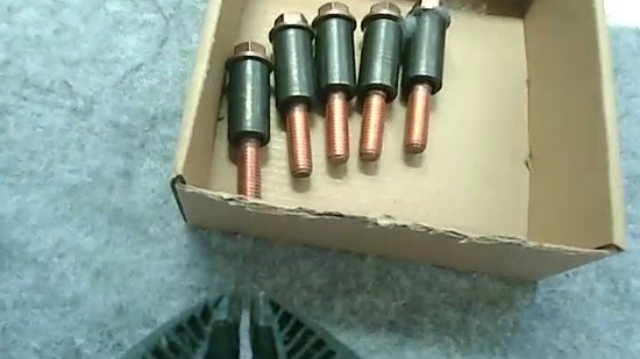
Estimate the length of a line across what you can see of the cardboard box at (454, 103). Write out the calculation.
Actual size ≈ 15.2 cm
Edge pixels: (186, 103), (613, 103)
Size in pixels = 613 − 186 = 427 px
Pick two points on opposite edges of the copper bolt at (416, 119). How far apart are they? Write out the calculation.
Actual size ≈ 3.2 cm
Edge pixels: (414, 154), (420, 83)
Size in pixels = √((420 − 414)² + (154 − 83)²) = 71 px
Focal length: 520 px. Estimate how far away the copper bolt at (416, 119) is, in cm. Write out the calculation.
Distance from the camera = focal length × actual size ÷ size in pixels = 520 × 3.2 ÷ 71 = 23.4 cm
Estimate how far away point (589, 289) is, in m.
0.221
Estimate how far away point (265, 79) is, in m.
0.222
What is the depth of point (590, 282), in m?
0.222
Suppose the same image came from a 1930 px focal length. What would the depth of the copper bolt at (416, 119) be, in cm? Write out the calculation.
Distance from the camera = focal length × actual size ÷ size in pixels = 1930 × 3.2 ÷ 71 = 87.0 cm
